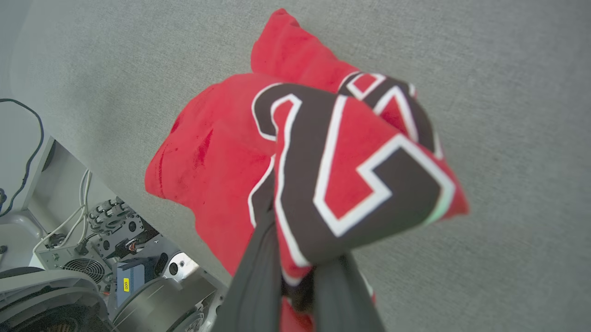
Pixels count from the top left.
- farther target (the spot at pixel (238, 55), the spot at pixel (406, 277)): The spot at pixel (238, 55)
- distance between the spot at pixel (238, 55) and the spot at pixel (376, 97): 8.0 inches
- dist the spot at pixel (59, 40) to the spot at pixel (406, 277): 22.9 inches
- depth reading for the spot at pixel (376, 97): 2.8 inches
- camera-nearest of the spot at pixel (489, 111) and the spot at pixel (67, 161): The spot at pixel (489, 111)
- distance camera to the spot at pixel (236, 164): 5.7 inches
